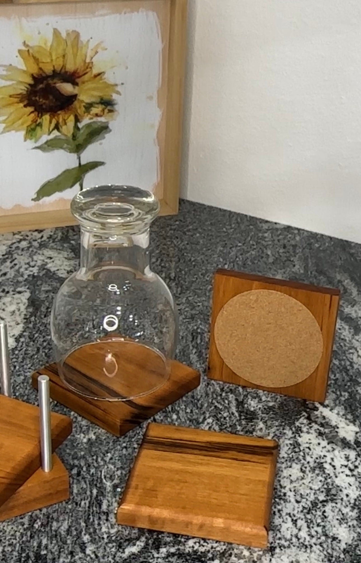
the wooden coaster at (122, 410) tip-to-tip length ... 5.0 inches
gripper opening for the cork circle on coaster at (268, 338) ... 3.4 inches
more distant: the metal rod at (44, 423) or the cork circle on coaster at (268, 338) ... the cork circle on coaster
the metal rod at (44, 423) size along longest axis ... 2.6 inches
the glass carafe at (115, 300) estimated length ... 6.7 inches
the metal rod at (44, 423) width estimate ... 0.3 inches
